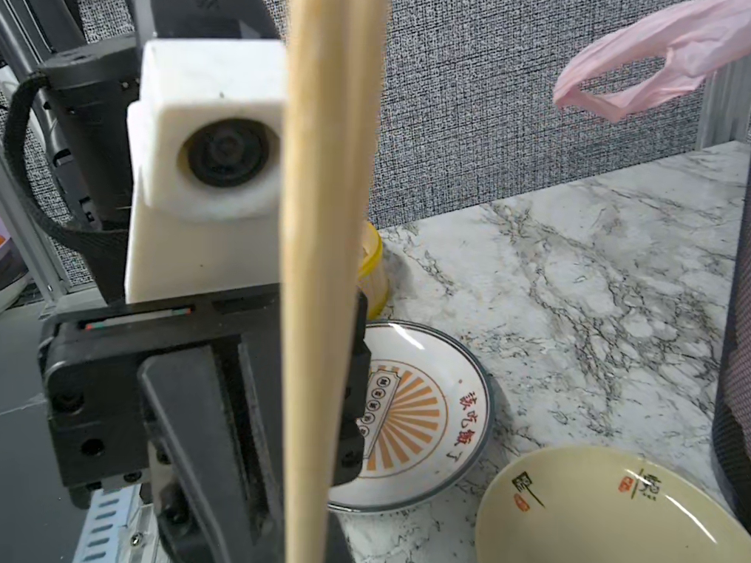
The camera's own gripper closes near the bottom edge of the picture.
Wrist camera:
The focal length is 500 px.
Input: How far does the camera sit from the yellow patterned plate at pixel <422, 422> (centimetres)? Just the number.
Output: 41.7
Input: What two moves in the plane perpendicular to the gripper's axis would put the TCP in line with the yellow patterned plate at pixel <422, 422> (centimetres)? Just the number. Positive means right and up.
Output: 9.7, -21.0
